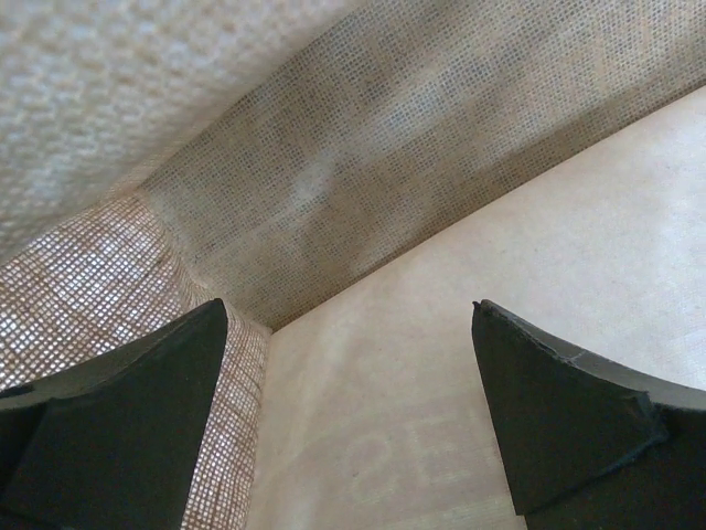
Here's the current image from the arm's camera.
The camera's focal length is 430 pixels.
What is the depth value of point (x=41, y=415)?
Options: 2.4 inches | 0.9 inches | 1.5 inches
2.4 inches
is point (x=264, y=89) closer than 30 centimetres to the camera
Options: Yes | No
Yes
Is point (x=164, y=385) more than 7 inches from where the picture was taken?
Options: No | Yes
No
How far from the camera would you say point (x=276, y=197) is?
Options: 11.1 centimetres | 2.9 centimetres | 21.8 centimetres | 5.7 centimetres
21.8 centimetres
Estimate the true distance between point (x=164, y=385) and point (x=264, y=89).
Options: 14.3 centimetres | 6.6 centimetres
14.3 centimetres
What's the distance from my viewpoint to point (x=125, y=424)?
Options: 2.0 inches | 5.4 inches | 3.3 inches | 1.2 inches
3.3 inches
